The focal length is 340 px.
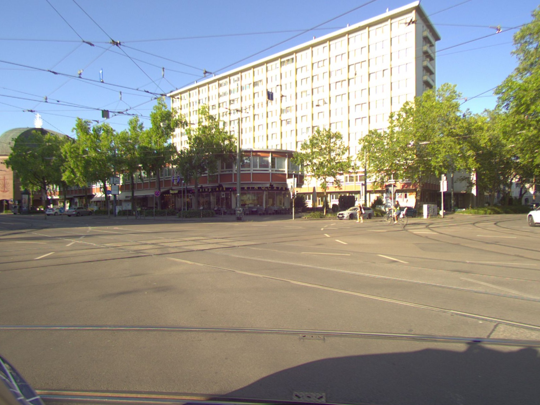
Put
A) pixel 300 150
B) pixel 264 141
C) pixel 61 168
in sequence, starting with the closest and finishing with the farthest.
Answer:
1. pixel 300 150
2. pixel 264 141
3. pixel 61 168

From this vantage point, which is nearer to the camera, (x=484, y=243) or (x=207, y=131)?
(x=484, y=243)

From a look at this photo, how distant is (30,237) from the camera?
7.82 meters

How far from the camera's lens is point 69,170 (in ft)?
211

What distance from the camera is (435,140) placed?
44.8 metres

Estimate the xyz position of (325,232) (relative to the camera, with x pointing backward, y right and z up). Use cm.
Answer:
(-965, 159, -82)

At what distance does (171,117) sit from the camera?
44.9 m

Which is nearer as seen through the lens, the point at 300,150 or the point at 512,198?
the point at 300,150

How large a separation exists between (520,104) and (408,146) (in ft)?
64.1

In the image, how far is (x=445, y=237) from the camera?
8496 millimetres

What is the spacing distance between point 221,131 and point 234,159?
4.16 meters

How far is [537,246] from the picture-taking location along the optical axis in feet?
22.9

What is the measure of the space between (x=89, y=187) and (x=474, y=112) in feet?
253

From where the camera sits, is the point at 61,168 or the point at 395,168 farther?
the point at 61,168

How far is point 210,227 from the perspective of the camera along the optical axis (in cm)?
1067

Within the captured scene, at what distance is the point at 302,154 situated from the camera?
152 ft

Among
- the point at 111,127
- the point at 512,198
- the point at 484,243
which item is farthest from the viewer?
the point at 512,198

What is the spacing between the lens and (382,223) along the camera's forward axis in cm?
1251

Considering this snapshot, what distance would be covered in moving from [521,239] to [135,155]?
48431mm

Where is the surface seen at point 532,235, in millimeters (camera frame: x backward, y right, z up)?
(-8973, 7046, -855)

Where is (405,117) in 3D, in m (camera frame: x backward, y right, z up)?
(-44.31, 17.92, 10.94)

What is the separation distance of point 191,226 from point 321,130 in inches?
1169

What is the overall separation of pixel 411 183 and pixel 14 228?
62.8 m
